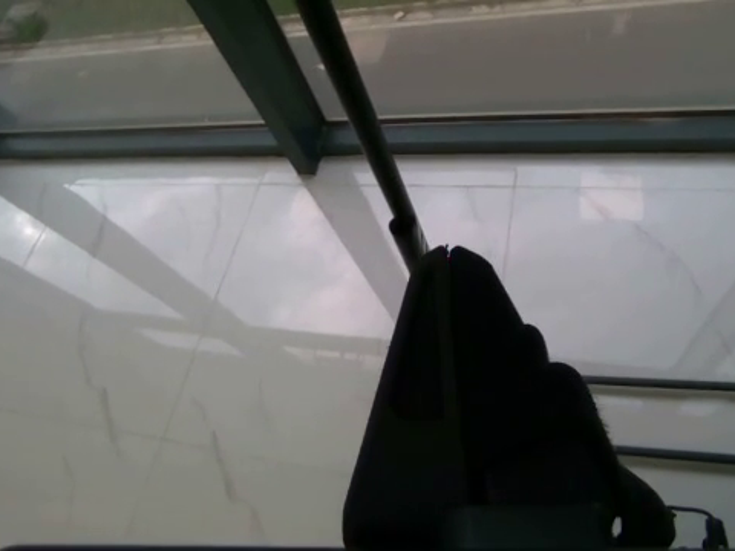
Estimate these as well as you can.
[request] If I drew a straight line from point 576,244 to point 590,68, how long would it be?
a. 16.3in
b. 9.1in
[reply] a.
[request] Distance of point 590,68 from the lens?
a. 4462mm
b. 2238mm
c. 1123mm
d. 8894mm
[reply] c.
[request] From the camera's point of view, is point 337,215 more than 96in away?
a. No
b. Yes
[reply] a.
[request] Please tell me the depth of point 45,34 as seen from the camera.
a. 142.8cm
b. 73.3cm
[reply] a.
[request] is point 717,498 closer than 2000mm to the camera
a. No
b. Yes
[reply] b.
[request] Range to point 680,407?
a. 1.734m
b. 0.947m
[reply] b.
